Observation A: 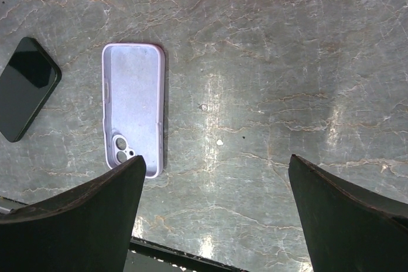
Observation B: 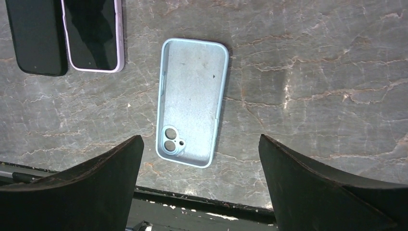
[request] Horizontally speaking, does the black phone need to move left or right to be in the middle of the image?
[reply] right
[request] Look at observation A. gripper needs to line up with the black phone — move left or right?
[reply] left
